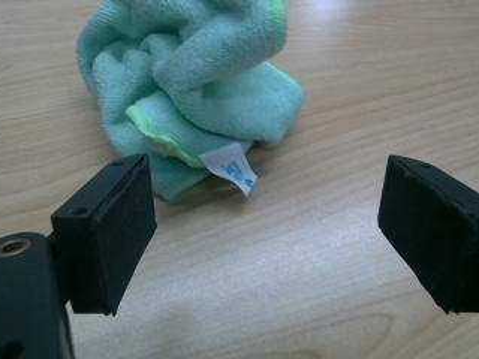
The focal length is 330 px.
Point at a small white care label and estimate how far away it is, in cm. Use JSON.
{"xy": [226, 162], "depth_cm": 16.4}
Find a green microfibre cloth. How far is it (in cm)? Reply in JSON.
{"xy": [187, 89], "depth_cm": 13.7}
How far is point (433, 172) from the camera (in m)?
0.091
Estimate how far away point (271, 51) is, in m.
0.129
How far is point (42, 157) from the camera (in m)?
0.181
